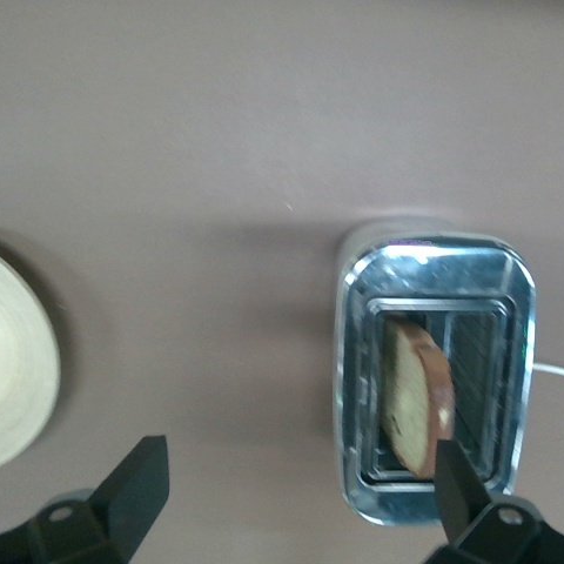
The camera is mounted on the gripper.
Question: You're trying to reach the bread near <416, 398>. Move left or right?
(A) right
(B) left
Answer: (A)

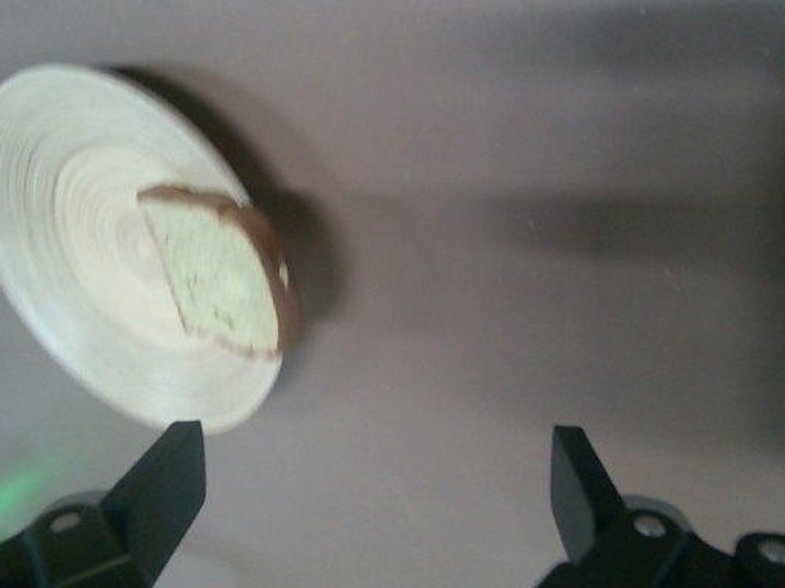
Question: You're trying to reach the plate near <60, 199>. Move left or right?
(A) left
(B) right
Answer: (A)

